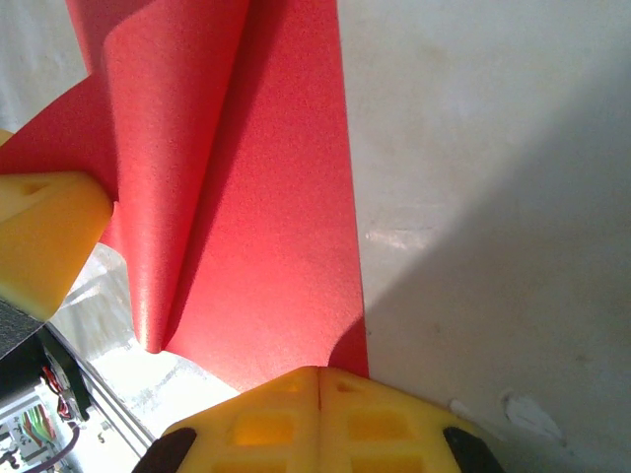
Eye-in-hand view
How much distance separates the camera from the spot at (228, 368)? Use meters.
Roughly 0.126 meters
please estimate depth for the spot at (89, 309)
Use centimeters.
Roughly 22.8 centimeters
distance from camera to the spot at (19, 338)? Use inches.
Roughly 4.2 inches
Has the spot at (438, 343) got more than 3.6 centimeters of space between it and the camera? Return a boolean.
True
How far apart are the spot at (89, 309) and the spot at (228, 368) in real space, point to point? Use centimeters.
Roughly 14.7 centimeters
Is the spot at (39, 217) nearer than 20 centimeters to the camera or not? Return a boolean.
True
